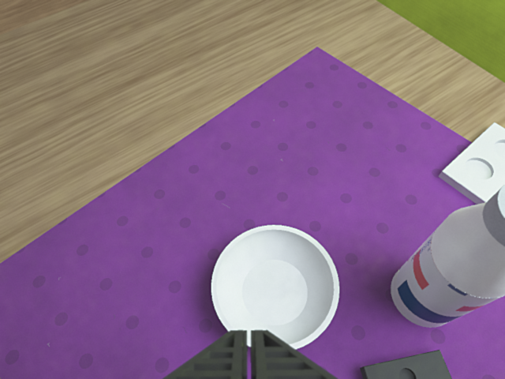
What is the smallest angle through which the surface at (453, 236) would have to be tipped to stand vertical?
20 deg

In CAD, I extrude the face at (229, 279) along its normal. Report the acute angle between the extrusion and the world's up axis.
46 deg

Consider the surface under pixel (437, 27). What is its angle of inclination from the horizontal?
90 deg

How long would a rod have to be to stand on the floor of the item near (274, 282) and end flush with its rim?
0.8 inches

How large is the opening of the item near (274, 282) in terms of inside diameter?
3.1 inches

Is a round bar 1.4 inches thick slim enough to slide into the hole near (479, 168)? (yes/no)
No

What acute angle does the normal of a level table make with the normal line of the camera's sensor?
31 deg

